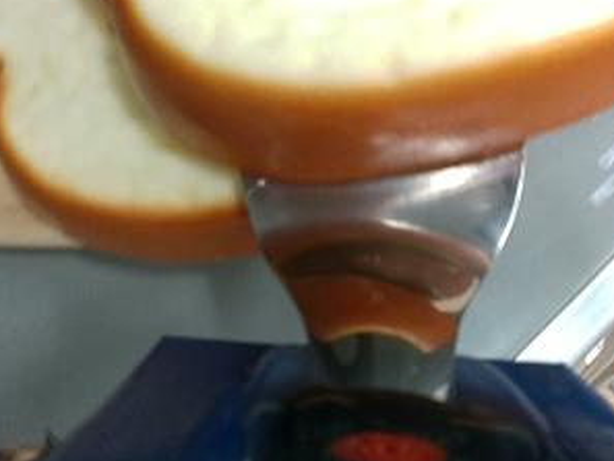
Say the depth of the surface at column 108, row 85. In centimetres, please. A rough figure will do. 10 cm
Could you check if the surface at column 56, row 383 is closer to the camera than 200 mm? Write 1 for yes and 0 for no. 1
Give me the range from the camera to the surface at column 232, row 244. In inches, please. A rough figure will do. 4 in
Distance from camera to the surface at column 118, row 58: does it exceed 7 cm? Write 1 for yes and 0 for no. 1
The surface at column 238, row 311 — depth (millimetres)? 126 mm
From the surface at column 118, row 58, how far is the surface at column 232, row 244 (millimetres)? 35 mm
